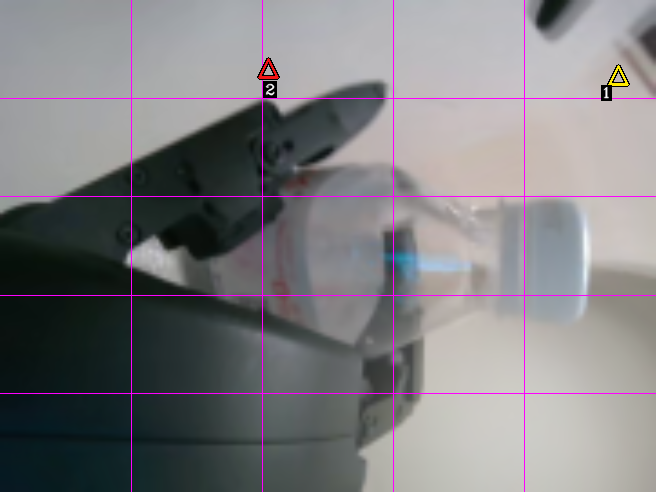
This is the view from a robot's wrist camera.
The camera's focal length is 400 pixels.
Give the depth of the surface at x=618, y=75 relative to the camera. 67.5 centimeters
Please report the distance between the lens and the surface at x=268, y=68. 31.3 centimeters
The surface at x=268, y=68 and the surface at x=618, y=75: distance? 66.0 centimeters
